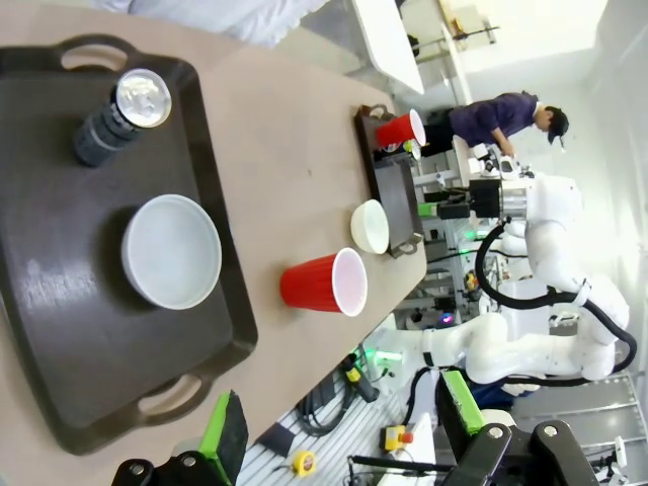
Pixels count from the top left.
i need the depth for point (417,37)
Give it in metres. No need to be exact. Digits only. 3.82
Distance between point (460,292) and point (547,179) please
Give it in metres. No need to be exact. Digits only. 1.94
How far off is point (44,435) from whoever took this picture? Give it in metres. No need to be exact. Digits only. 0.23
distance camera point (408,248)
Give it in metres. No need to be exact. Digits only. 1.00
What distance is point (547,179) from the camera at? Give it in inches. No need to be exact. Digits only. 25
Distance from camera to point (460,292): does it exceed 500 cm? nope
